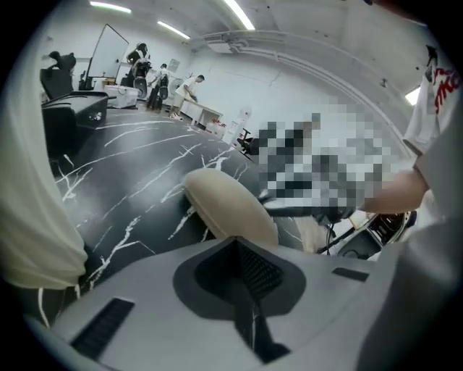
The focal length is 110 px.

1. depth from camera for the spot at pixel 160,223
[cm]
Around 11 cm
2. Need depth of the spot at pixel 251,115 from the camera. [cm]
Around 271 cm
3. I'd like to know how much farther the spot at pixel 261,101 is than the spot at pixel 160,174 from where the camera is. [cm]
Around 230 cm
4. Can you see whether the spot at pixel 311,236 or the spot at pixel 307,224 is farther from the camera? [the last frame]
The spot at pixel 307,224
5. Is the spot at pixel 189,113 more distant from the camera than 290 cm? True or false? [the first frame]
True
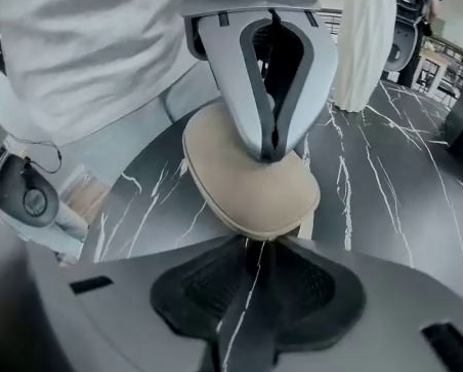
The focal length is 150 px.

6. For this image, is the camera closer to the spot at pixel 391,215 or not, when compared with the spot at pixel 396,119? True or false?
True
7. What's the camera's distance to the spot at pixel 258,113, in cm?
Around 8 cm
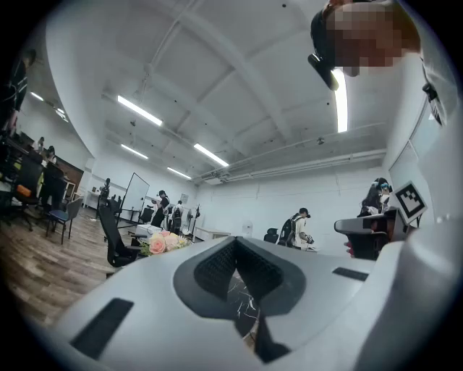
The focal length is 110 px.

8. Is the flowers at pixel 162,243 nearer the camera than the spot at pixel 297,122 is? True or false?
True
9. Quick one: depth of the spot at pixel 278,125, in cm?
Around 257 cm
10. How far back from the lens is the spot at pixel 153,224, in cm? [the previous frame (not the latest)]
Around 16 cm
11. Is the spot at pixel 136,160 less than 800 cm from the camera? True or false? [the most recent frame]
True
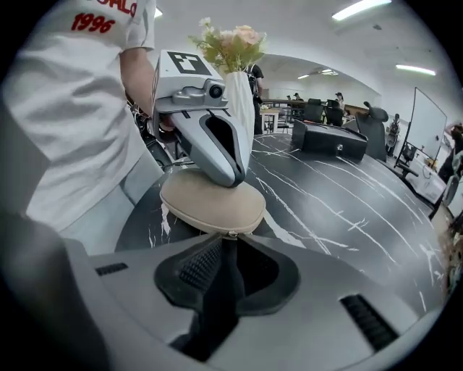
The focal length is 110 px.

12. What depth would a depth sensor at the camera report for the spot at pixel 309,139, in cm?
Around 27 cm
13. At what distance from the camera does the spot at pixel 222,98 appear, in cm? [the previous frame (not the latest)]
Around 223 cm
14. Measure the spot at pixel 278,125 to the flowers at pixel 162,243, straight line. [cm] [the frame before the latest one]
Around 320 cm
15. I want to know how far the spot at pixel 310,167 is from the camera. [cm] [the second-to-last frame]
Around 246 cm
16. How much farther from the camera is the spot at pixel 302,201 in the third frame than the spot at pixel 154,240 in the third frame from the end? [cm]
253 cm
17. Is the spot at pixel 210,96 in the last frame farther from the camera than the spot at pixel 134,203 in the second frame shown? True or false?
False
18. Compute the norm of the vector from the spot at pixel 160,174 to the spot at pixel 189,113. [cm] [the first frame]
Around 490 cm
